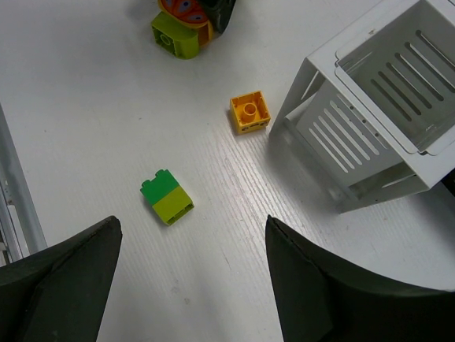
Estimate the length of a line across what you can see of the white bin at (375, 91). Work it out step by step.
Physical span: about 14.2 cm
Opposite edges: (366, 13), (366, 205)
Span in pixels = 205 - 13 = 192 px
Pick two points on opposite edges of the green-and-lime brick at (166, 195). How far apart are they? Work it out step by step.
Physical span: about 3.0 cm
Opposite edges: (153, 207), (179, 186)
Span in pixels = sqrt((179 - 153)^2 + (207 - 186)^2) = 33 px
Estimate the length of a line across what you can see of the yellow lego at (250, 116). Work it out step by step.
Physical span: about 3.7 cm
Opposite edges: (244, 94), (255, 130)
Span in pixels = sqrt((255 - 244)^2 + (130 - 94)^2) = 38 px
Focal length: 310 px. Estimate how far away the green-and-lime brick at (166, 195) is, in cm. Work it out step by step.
Distance from the camera = focal length * physical span / span in pixels = 310 * 3.0 / 33 = 28.2 cm
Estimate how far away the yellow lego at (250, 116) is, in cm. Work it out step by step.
Distance from the camera = focal length * physical span / span in pixels = 310 * 3.7 / 38 = 30.2 cm
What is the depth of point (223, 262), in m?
0.295
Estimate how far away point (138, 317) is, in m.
0.287
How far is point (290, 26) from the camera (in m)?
0.343
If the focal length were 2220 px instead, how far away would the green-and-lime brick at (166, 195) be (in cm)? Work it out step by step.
Distance from the camera = focal length * physical span / span in pixels = 2220 * 3.0 / 33 = 201.8 cm
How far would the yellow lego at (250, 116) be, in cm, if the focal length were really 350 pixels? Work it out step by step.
Distance from the camera = focal length * physical span / span in pixels = 350 * 3.7 / 38 = 34.1 cm
